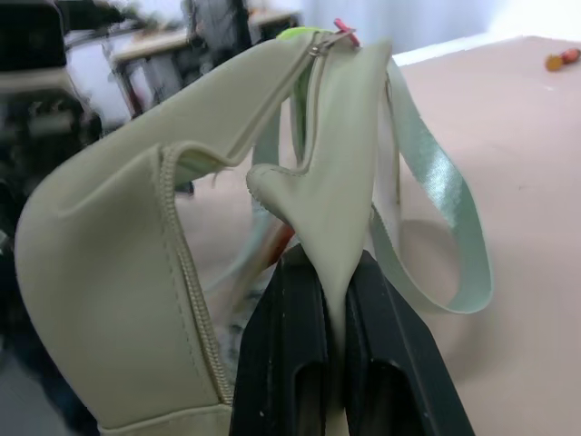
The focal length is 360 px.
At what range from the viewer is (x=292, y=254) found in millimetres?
74

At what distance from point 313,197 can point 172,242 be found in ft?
0.11

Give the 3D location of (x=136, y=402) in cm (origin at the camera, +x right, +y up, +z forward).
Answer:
(-3.5, -4.3, 8.2)

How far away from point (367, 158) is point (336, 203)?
2.0 cm

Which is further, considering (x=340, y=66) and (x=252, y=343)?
(x=340, y=66)

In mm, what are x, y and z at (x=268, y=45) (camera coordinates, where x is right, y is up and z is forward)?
(-7, 58, 121)

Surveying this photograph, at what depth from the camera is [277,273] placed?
0.229ft

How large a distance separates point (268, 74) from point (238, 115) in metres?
0.02

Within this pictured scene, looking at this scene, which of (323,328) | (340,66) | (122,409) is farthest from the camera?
(340,66)

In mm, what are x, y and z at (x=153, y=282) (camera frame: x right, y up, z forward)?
(-28, -13, 74)

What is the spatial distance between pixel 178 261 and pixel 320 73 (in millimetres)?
81

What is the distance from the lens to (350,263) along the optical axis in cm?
7.1

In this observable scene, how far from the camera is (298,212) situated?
7.8cm

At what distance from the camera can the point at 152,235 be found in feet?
0.24

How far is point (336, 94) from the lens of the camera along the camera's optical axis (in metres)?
0.11

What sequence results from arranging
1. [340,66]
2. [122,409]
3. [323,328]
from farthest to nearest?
1. [340,66]
2. [122,409]
3. [323,328]

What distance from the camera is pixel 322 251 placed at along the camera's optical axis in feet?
0.23

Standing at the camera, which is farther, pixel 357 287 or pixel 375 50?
pixel 375 50

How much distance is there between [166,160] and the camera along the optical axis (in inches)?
2.90

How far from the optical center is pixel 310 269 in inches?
2.78

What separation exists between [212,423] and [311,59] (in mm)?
113

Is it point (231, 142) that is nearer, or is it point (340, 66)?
point (231, 142)

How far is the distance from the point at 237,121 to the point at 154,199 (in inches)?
1.48
